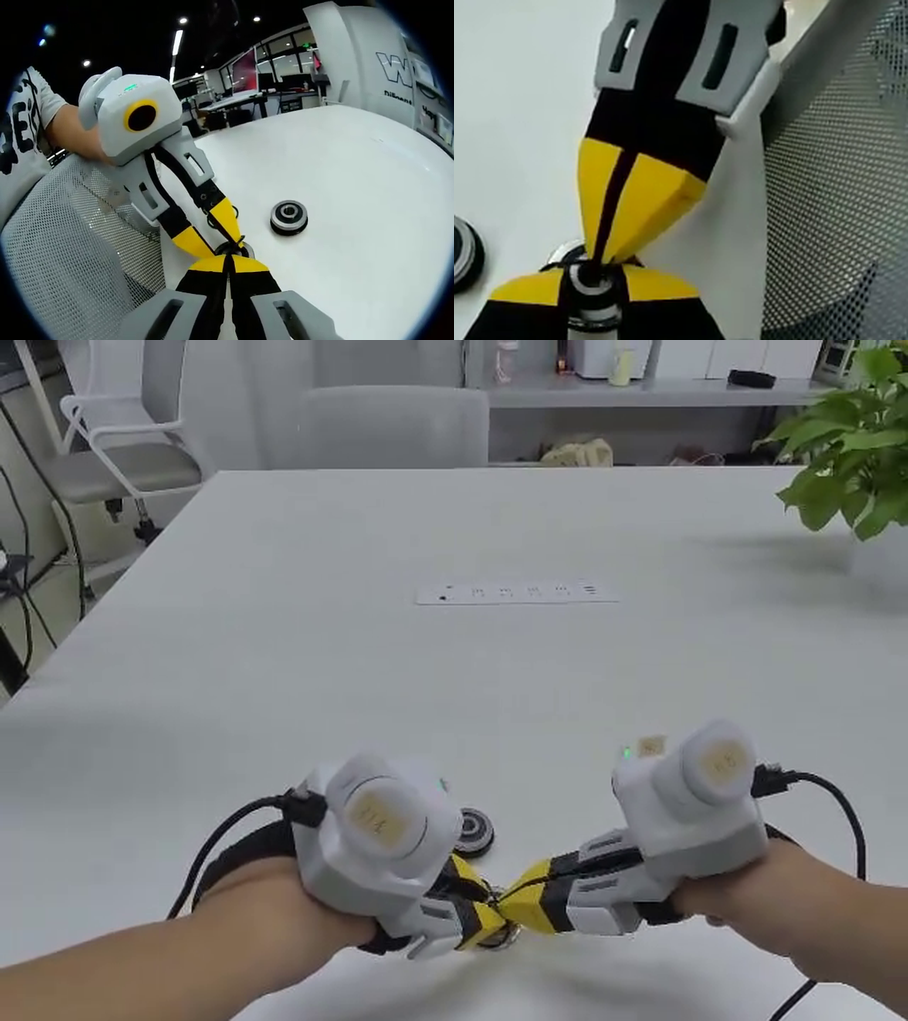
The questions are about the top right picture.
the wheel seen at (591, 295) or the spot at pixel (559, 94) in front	The wheel seen at (591, 295).
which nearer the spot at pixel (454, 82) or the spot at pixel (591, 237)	The spot at pixel (591, 237).
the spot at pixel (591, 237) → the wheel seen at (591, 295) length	25 mm.
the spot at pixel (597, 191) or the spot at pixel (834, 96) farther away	The spot at pixel (834, 96).
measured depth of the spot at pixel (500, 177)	166 mm.
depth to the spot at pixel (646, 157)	112 mm.
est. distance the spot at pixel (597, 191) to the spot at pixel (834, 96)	180 mm.
